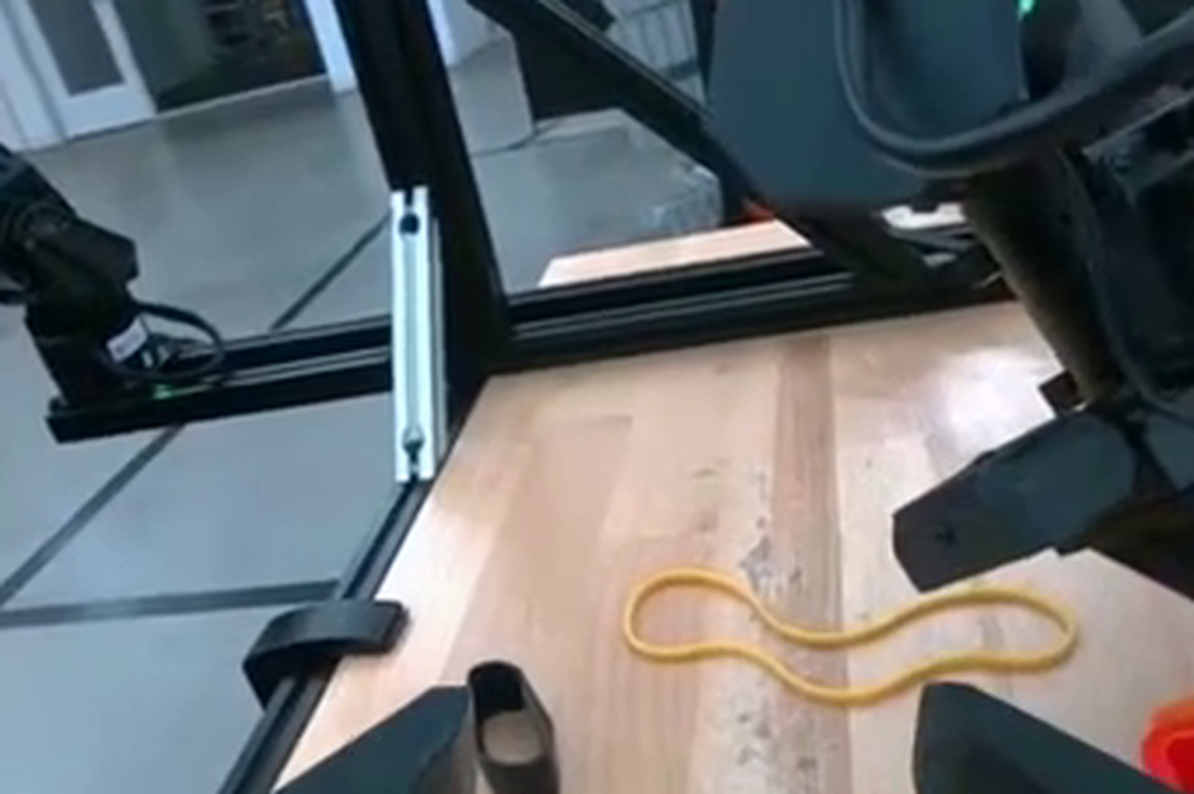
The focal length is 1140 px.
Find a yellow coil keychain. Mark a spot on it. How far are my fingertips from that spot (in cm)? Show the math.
Where the fingertips would meet: pixel (693, 729), depth: about 10.9 cm
Yellow coil keychain: pixel (1041, 603), depth: about 36.0 cm
Ahead = object depth - fingertip depth = 36.0 - 10.9 = 25.1 cm
Right of the fingertips: about 13.5 cm
Down from the fingertips: about 0.3 cm
Total distance = sqrt(ahead^2 + right^2 + down^2) = sqrt(25.1^2 + 13.5^2 + 0.3^2) = 28.5 cm
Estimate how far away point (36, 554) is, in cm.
256.0
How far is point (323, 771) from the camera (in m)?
0.084
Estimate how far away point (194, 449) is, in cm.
288.2
